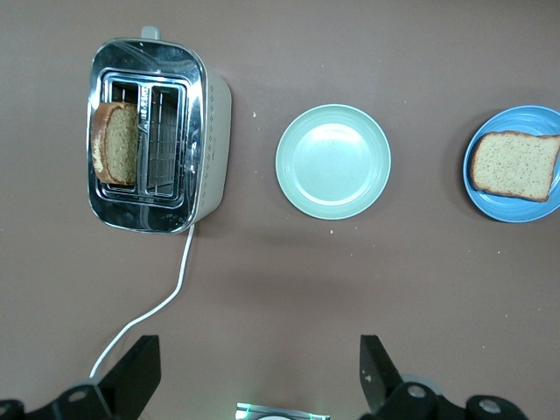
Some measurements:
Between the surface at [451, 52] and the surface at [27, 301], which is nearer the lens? the surface at [451, 52]
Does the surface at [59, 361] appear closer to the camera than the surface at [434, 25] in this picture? no
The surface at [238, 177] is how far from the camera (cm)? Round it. ~62 cm
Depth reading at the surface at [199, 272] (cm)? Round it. ~66 cm
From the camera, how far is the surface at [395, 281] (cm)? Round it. ~64 cm
